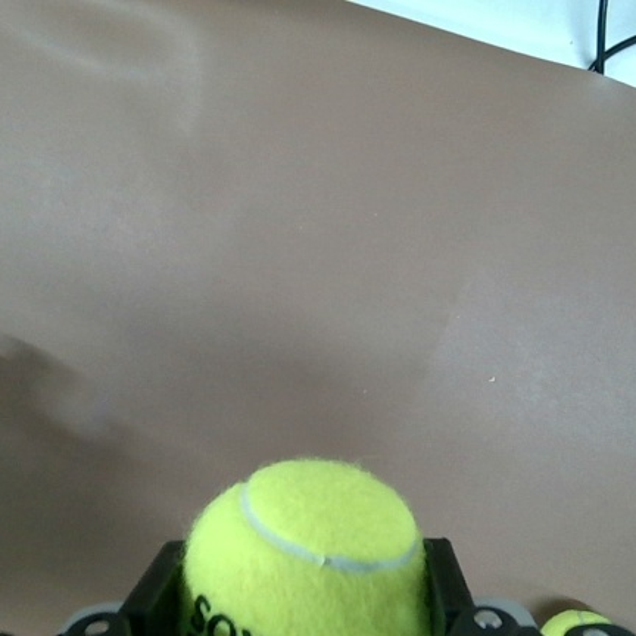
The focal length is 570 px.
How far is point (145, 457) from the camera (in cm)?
52.1
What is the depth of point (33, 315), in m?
0.54
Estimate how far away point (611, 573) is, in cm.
46.1
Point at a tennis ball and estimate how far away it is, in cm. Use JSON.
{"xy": [306, 614], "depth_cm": 11.5}
